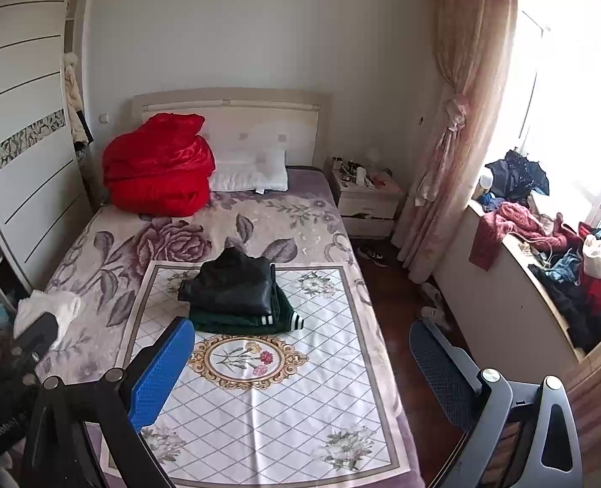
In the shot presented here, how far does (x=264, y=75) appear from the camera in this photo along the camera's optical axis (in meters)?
1.93

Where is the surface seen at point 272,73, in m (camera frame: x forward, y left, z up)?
(1.931, 0.255, 1.527)

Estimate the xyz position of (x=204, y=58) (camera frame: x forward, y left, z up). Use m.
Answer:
(1.696, 0.844, 1.609)

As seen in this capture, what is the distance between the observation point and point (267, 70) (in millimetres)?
1901

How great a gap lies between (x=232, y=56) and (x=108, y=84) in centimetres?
125.2

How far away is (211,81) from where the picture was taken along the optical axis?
1.86 meters

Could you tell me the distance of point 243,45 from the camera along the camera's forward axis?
1.69 metres

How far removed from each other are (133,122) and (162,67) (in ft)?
1.99

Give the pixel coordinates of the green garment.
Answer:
(240,321)

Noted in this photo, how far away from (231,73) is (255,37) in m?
0.40

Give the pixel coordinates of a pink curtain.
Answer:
(460, 118)

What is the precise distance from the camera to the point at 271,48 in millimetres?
1762

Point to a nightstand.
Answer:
(367, 198)

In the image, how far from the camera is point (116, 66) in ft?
4.78

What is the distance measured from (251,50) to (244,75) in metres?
0.26

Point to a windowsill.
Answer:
(561,319)

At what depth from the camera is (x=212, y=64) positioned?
1.75 m

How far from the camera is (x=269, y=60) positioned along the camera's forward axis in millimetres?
1834
